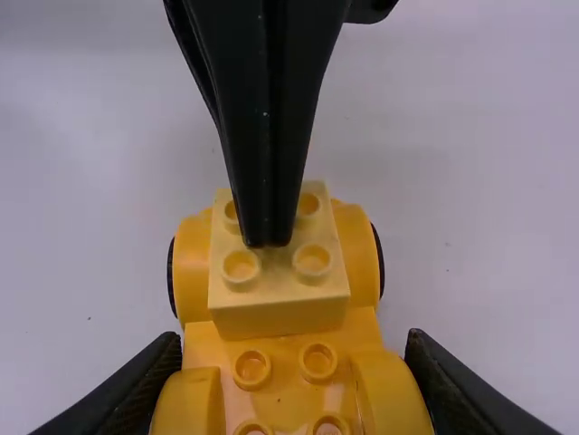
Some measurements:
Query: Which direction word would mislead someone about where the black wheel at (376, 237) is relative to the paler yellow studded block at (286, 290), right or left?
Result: left
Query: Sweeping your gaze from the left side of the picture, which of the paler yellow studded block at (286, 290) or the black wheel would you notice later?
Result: the black wheel
